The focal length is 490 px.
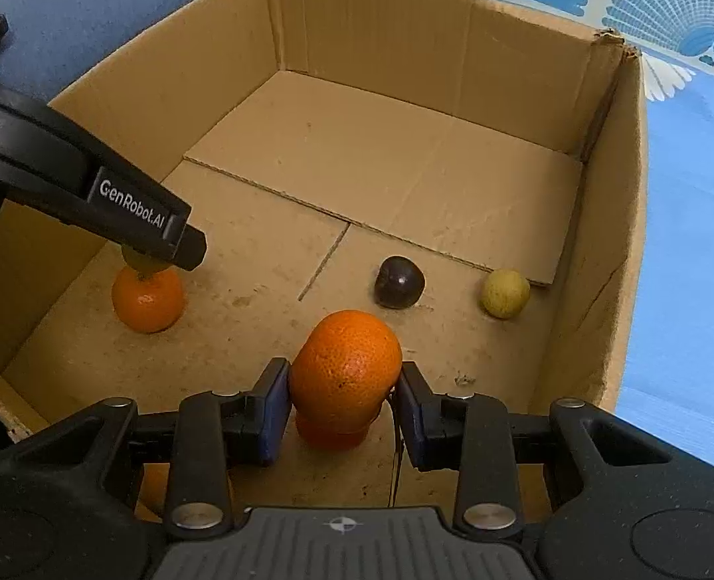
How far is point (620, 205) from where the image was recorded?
0.191 meters

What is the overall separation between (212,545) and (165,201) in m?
0.106

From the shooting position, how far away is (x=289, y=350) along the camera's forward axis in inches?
9.79

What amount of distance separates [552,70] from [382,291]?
7.34 inches

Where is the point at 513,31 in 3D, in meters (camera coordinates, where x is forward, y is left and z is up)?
(0.278, -0.102, 0.164)

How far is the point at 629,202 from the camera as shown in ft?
0.583

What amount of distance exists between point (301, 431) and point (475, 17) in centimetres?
26.9

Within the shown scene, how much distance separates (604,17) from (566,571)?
0.604 metres

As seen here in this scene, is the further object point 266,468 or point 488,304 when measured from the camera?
point 488,304

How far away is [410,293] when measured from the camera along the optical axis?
252 millimetres

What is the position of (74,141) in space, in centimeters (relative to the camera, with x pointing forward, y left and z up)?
(9.6, 6.4, 3.3)

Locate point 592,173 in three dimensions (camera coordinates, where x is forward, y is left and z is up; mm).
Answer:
(285, -150, 72)

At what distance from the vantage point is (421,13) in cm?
30.1

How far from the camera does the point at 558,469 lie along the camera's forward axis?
0.268ft

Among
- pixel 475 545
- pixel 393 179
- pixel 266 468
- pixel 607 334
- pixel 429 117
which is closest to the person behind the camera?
pixel 475 545

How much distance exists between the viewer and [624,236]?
168mm

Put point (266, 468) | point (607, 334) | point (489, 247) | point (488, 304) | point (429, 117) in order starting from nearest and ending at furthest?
point (607, 334)
point (266, 468)
point (488, 304)
point (489, 247)
point (429, 117)

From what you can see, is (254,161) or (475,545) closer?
(475,545)

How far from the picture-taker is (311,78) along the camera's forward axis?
1.255ft

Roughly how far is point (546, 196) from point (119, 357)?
27.5 cm

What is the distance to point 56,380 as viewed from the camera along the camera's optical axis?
0.231 metres

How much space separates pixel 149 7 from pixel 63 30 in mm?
77

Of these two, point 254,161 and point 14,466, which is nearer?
point 14,466
